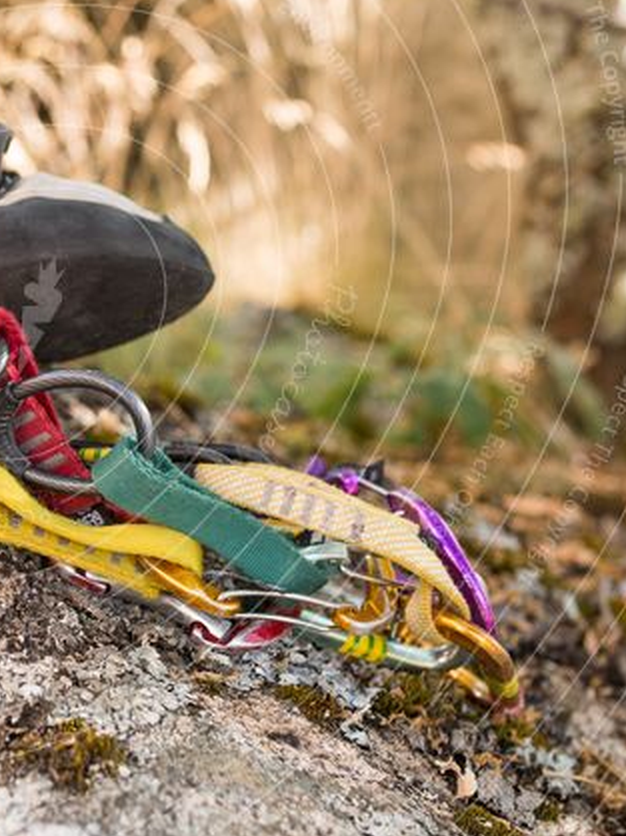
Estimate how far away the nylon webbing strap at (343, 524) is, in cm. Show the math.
Edges: (202, 465), (445, 639)
Real span ≈ 11.3 cm
Span in the image = √((445 − 202)² + (639 − 465)²) = 299 px
Focal length ≈ 2360 px
Depth = focal length × real span / span in the image = 2360 × 11.3 / 299 = 89.2 cm
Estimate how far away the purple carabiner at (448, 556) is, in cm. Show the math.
Edges: (391, 485), (496, 630)
Real span ≈ 7.0 cm
Span in the image = √((496 − 391)² + (630 − 485)²) = 179 px
Depth = focal length × real span / span in the image = 2360 × 7.0 / 179 = 92.3 cm
